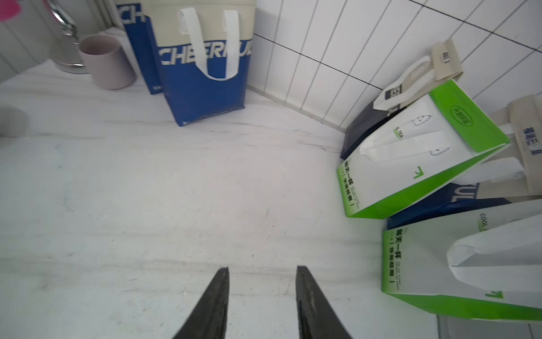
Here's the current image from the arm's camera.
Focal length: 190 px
Prompt: which way do i move the gripper sideways to line up with the white handle strap at (430,141)? Return JSON.
Response: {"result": "right"}

Prompt: Is the bag at (461,264) right or left of the gripper's fingertips from this viewpoint? Return JSON.
Response: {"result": "right"}

Prompt: Would a 10 inches advance of the gripper push its fingertips past the spot where they're even with the bag at (461,264)? Return JSON.
Response: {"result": true}

